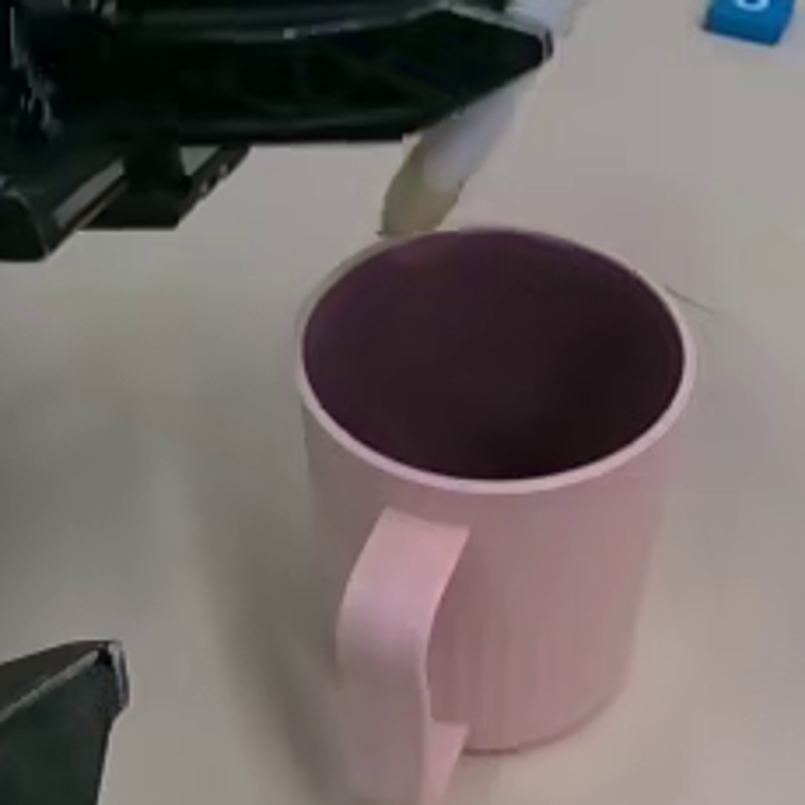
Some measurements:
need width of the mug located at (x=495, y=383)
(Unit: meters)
0.065 m.
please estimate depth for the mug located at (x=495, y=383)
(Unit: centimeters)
30.4 cm.
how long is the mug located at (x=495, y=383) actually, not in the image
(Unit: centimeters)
11.2 cm.
